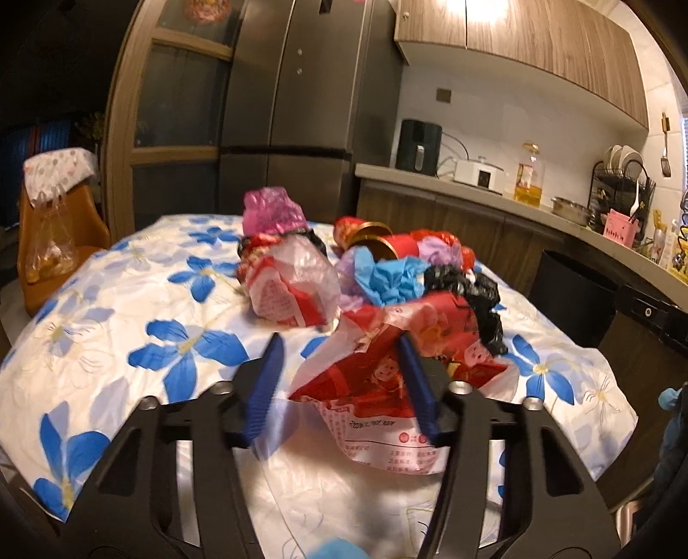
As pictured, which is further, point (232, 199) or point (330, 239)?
point (232, 199)

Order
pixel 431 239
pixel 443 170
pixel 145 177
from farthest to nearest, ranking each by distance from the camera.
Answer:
pixel 443 170 > pixel 145 177 > pixel 431 239

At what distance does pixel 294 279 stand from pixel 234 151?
1202 millimetres

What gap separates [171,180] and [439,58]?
1.56 meters

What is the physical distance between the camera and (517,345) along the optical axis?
0.25 meters

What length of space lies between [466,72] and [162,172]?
1746 mm

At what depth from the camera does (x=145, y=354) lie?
0.15 meters

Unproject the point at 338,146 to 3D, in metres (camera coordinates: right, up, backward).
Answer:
(-0.011, 0.482, -0.916)

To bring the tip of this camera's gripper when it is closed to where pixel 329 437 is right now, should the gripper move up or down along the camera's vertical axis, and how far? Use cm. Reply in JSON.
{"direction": "down", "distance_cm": 6.3}

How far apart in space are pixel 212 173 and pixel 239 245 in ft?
4.01

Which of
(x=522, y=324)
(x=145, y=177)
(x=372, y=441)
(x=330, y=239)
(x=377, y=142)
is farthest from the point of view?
(x=377, y=142)

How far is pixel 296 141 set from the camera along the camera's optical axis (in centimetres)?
96.7

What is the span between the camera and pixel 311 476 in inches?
4.32

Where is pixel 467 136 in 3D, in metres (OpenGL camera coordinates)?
(0.739, 0.803, -1.254)

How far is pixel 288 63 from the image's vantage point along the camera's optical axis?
851 mm

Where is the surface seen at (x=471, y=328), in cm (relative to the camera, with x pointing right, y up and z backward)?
(8.2, -3.5, -14.8)

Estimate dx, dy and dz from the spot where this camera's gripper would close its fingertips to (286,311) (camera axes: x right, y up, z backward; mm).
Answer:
(-47, 2, -92)

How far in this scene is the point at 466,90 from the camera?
114.9 cm

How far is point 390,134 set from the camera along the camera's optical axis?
135.7 cm

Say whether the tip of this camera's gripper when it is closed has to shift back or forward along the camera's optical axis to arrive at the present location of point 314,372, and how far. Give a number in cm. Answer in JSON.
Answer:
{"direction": "back", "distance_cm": 1.8}

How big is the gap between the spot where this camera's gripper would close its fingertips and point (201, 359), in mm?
108

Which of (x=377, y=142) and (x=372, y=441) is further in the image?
(x=377, y=142)

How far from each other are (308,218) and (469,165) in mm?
799

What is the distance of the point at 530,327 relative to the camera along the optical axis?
0.934ft

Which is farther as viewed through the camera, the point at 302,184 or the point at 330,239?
the point at 302,184

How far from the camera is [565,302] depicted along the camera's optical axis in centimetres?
33.6

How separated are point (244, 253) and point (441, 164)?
1348 mm
